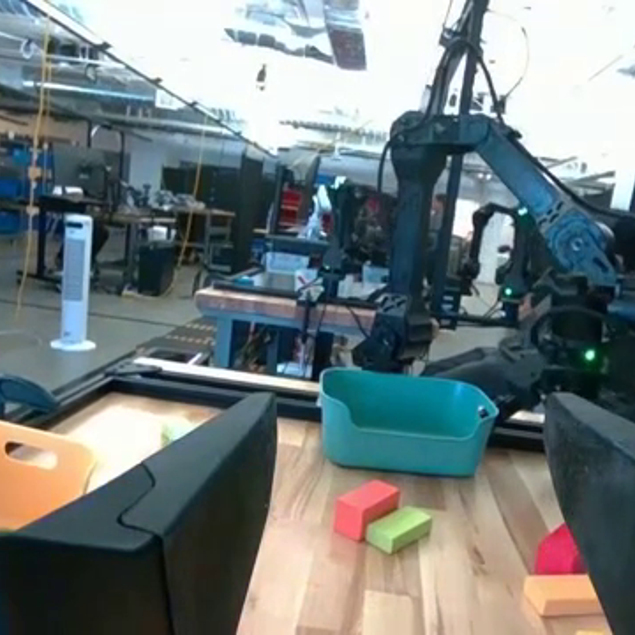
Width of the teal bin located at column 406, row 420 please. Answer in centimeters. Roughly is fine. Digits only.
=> 18
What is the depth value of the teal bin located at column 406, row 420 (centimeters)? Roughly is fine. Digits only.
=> 74
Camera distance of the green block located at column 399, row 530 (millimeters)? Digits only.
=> 492
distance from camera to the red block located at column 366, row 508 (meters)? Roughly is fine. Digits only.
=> 0.50
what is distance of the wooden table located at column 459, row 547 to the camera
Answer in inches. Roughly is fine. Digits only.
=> 20
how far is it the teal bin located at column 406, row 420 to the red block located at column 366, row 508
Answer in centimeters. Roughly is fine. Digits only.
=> 25
